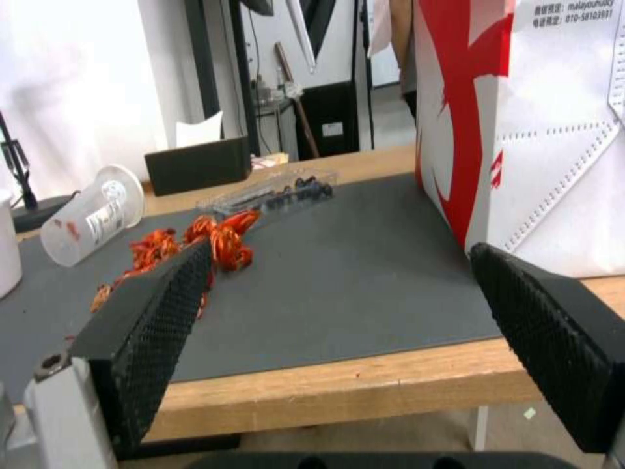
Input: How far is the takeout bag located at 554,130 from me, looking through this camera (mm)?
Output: 238 millimetres.
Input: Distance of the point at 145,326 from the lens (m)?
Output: 0.079 metres.
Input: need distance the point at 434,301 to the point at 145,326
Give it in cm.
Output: 24.3 centimetres.
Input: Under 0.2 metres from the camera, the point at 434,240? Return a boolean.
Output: False
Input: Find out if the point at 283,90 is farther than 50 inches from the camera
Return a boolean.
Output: True
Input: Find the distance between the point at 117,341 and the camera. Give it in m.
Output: 0.072 metres.
